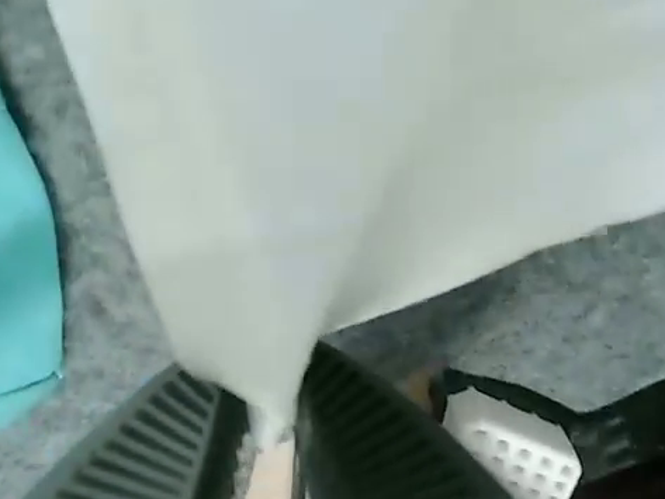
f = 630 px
<question>Estimate the distance between the camera and the spot at 231,450.</question>
<answer>The depth is 103 millimetres.</answer>
<question>Please compare the spot at 66,227 and the spot at 383,406 and say which is nearer to the camera.</question>
<answer>Should be the spot at 383,406.</answer>
<question>how far away is the spot at 9,16 from the camera in this shot</question>
<answer>I'd say 136 millimetres.</answer>
<question>Range to the spot at 353,428?</question>
<answer>Close to 101 millimetres.</answer>
<question>camera to the spot at 307,385 distance pls</question>
<answer>I'd say 114 millimetres.</answer>
